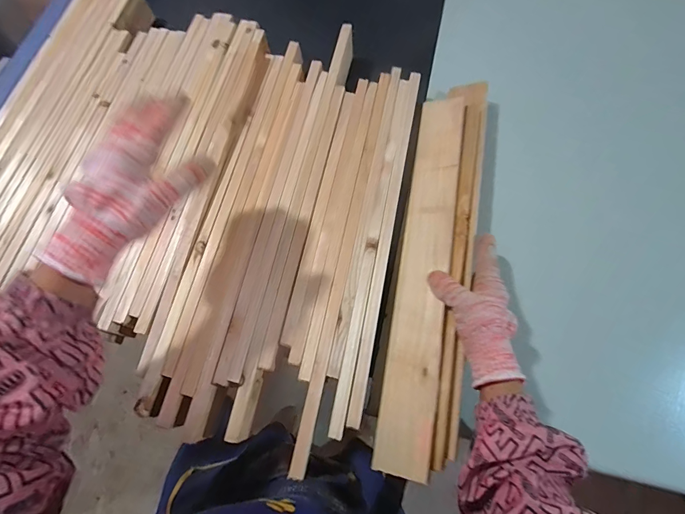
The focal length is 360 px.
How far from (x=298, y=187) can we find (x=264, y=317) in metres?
0.18

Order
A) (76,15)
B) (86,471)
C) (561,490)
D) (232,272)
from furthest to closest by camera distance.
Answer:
(86,471) → (76,15) → (232,272) → (561,490)

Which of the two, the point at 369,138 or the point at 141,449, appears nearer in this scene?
the point at 369,138

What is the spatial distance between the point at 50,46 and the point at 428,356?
28.44 inches

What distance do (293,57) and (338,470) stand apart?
64.2cm

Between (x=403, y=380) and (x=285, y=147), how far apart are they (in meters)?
0.35

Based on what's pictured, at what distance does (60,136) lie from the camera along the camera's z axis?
1.684 feet

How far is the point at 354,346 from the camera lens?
41.8 cm

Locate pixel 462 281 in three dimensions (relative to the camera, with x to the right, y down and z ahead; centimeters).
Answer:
(15.1, 3.1, 44.9)

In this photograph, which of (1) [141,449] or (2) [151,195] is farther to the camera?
(1) [141,449]

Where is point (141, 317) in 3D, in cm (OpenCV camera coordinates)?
(-24.0, 7.2, 42.5)

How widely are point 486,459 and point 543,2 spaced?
0.99 m

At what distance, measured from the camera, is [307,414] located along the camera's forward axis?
392 millimetres

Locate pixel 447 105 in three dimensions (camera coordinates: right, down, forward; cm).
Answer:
(15.8, -22.7, 53.4)

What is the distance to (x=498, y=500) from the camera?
32.9 centimetres

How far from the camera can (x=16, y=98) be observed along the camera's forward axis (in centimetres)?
52.4

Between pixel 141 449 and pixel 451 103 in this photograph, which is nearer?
pixel 451 103

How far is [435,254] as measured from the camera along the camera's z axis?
45.6 centimetres

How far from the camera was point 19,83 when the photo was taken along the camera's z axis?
20.86 inches

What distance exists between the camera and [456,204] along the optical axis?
1.554 feet

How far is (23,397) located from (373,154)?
445 millimetres

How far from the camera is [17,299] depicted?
26.9 centimetres

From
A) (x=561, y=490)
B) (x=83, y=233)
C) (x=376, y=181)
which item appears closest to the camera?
(x=83, y=233)
